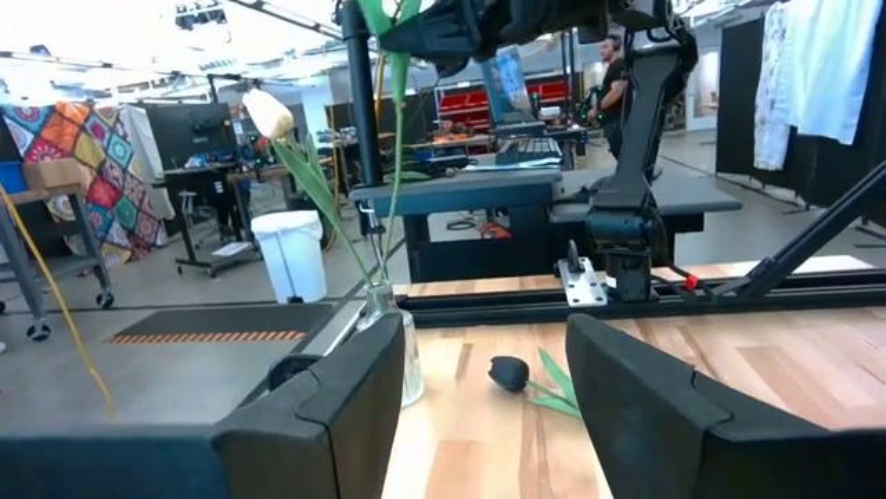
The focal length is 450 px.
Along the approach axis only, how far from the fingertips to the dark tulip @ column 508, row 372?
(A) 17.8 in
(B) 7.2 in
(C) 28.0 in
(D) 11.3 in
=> (D) 11.3 in
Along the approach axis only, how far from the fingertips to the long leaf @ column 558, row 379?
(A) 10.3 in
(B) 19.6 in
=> (A) 10.3 in
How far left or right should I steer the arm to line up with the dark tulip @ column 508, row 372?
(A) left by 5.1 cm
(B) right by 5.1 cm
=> (B) right by 5.1 cm
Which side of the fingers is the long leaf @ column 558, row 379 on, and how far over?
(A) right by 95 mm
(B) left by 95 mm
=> (A) right by 95 mm
